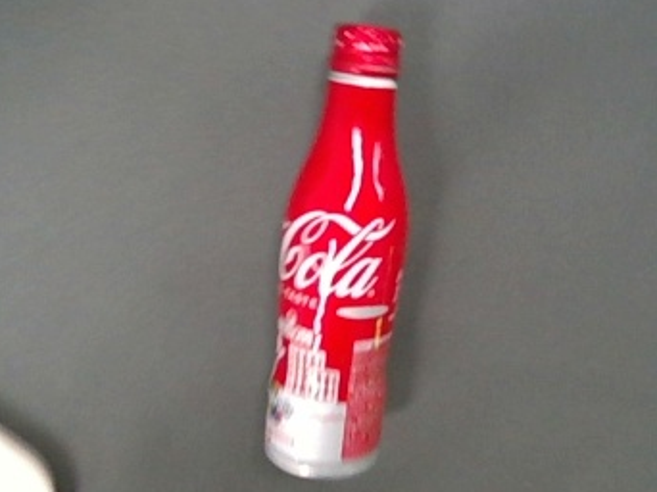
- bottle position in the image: (339, 266)
